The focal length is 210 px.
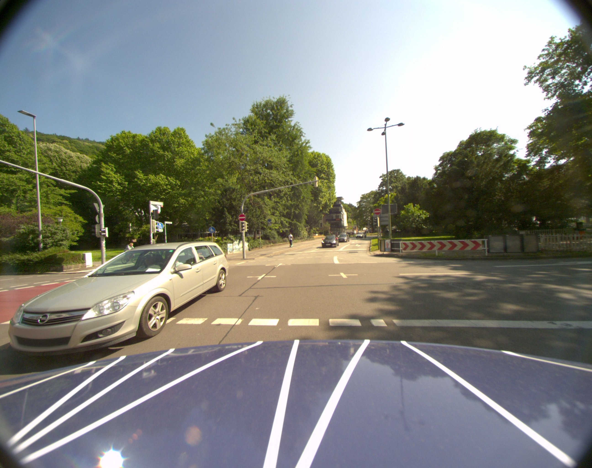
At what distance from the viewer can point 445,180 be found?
21.7m

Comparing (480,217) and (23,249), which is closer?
(23,249)

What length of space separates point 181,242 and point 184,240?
46.6 inches

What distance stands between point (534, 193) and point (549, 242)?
750cm

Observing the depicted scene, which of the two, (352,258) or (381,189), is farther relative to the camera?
(381,189)

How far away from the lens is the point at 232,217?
23.3m

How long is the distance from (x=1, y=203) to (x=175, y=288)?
3664 centimetres

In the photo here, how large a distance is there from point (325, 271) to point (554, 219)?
23.9m

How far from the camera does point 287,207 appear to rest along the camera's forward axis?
3603 centimetres

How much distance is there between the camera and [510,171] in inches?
844

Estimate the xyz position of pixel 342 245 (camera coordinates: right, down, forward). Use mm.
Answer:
(5919, 1179, 27381)

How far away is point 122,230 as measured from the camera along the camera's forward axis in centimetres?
6061

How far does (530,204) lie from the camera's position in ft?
61.8

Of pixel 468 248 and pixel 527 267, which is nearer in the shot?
pixel 527 267

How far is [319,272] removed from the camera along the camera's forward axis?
29.2ft

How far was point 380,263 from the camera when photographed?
36.4ft

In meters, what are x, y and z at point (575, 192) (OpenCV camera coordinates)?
(23.71, -3.70, 17.70)

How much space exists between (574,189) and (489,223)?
695cm

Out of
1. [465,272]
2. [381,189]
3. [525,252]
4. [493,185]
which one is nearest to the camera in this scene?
[465,272]

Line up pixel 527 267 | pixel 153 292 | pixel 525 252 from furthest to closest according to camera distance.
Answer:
pixel 525 252 > pixel 527 267 > pixel 153 292

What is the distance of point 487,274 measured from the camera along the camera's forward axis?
7.13 meters

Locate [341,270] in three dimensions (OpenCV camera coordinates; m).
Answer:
(1.97, 1.51, 9.22)

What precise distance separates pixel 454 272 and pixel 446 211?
1616 cm
